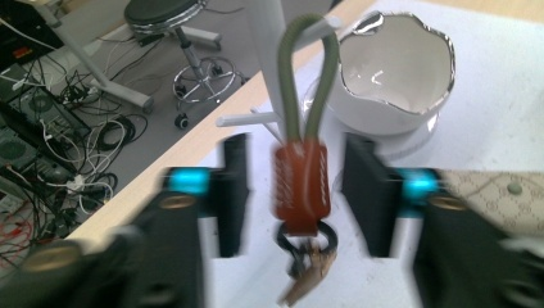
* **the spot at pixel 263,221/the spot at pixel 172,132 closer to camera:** the spot at pixel 263,221
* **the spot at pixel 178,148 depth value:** 0.405 m
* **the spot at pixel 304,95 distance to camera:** 0.389 m
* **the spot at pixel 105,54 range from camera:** 1.911 m
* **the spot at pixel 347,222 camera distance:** 0.284 m
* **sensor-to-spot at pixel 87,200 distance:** 1.224 m
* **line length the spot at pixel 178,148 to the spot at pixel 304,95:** 0.196 m
